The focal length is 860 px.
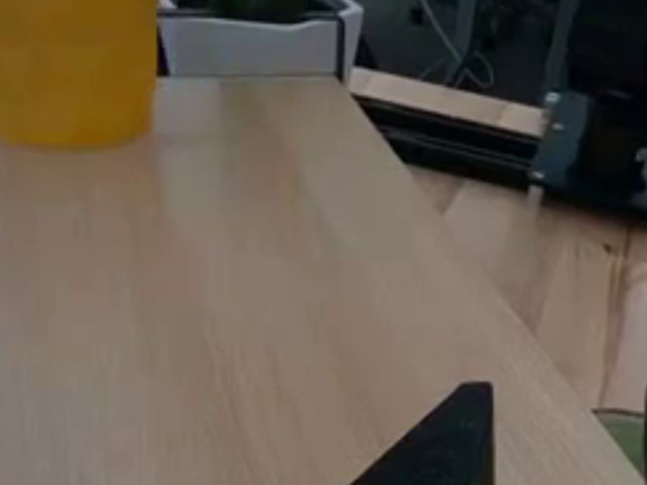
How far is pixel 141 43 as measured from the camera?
386 millimetres

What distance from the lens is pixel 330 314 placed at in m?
0.293

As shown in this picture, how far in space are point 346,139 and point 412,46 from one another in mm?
3075

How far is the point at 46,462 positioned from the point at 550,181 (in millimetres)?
515

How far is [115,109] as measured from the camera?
1.270 ft

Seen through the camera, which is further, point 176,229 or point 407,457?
point 176,229

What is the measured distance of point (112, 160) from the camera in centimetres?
37.6

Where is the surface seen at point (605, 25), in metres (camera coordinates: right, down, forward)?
(0.202, -0.157, 0.598)

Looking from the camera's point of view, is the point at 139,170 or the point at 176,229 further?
the point at 139,170

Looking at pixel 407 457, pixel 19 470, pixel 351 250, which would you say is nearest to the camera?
pixel 407 457

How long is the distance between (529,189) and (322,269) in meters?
0.413

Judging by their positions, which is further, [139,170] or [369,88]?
[369,88]

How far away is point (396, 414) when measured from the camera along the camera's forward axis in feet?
0.822

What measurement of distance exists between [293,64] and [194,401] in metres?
0.350

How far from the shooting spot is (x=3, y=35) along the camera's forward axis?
0.355m

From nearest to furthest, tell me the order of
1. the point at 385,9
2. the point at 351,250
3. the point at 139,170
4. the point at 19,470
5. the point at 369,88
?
1. the point at 19,470
2. the point at 351,250
3. the point at 139,170
4. the point at 369,88
5. the point at 385,9

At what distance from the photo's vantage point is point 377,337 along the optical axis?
282 millimetres

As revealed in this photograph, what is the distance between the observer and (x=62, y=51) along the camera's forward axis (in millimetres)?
364

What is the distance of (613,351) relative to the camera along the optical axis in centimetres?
51.8

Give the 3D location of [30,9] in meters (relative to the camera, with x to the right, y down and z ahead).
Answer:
(-0.106, -0.087, 0.352)

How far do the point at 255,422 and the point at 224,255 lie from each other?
0.088m

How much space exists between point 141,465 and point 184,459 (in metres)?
0.010

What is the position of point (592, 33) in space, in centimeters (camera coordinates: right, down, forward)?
(19.5, -15.3, 60.7)
